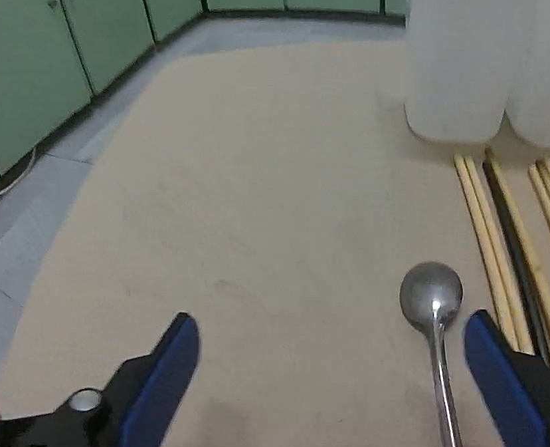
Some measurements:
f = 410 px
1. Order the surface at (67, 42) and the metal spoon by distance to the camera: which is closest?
The metal spoon
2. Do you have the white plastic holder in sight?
Yes
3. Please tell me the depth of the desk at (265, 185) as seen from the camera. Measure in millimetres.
234 millimeters
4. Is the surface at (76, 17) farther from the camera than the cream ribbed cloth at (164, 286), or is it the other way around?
Not visible
